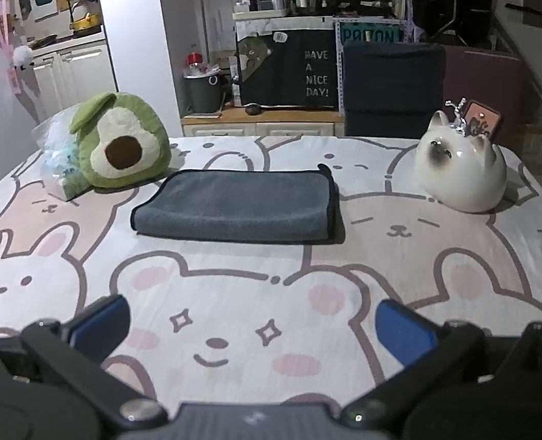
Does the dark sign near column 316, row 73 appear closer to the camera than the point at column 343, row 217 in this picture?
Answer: nope
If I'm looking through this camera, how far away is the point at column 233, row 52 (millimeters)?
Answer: ~2485 millimeters
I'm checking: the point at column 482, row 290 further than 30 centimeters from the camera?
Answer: yep
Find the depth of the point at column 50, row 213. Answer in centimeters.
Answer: ~63.1 centimeters
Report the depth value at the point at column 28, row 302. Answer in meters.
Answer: ~0.446 meters
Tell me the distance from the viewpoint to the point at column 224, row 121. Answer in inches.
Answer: ~93.4 inches
